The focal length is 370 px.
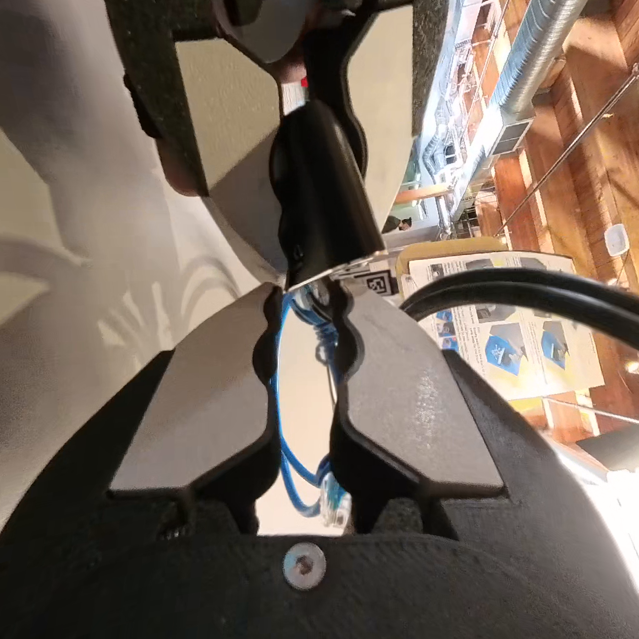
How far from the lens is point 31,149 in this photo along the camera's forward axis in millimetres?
113

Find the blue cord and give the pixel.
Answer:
(286, 450)

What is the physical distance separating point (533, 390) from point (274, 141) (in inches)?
28.44

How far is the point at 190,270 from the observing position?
0.664 ft

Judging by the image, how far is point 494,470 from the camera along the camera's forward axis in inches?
2.65

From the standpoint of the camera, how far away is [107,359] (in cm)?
13.3

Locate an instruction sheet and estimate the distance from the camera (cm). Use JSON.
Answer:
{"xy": [505, 327], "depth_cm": 70.8}

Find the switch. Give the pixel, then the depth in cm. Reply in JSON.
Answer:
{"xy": [320, 204], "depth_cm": 11.5}

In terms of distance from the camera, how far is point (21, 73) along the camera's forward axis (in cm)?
11.4

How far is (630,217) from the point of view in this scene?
3161 millimetres

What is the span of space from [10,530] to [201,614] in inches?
1.41

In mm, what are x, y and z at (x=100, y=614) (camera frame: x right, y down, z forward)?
(-27, 36, 46)

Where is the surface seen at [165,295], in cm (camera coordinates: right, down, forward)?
(-7.4, -1.2, 17.5)

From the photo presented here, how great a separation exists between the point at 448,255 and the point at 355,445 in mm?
724

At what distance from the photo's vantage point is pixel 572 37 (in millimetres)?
3410

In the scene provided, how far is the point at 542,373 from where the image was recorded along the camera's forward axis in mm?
700
